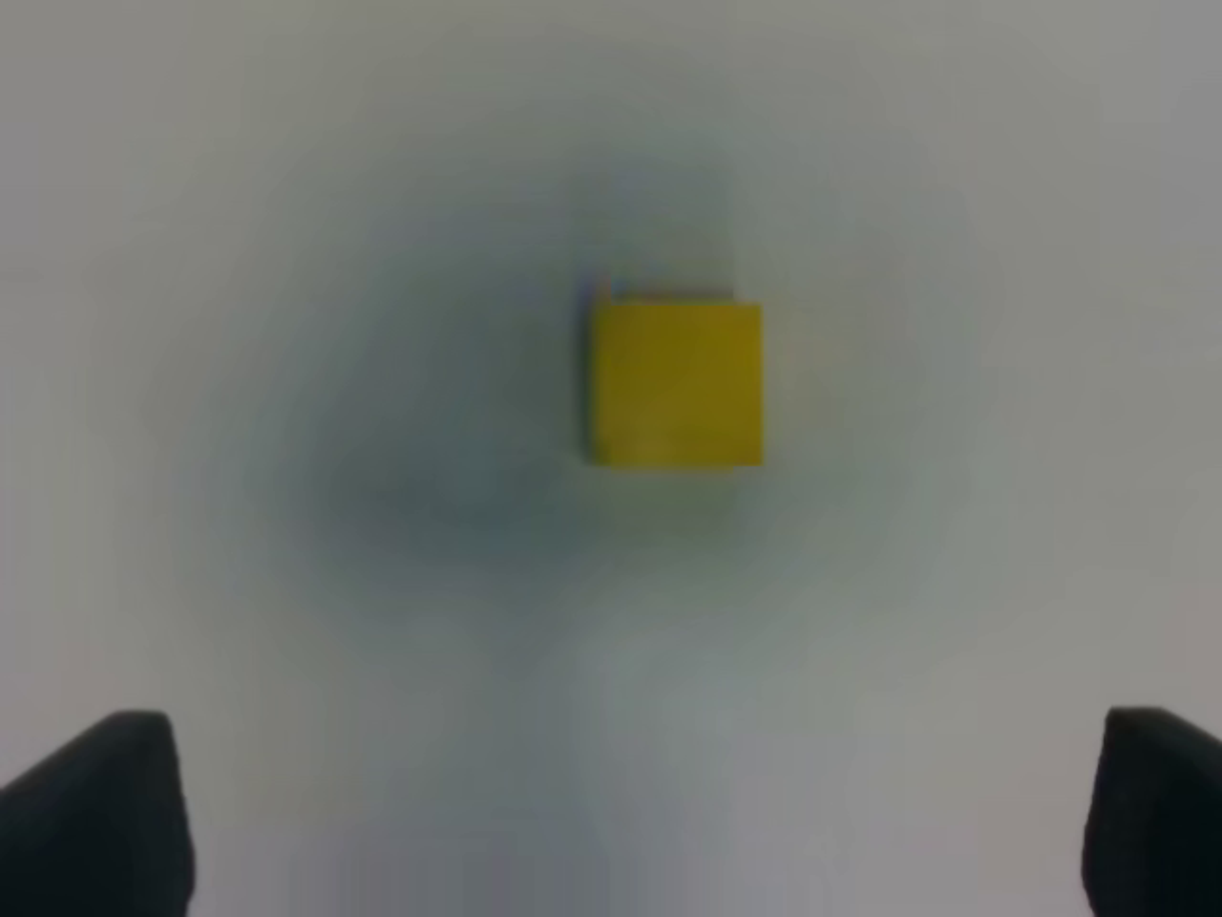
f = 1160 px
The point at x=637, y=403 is 3.5 cm above the table.
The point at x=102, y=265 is 0.0 cm above the table.
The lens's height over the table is 32.0 cm.
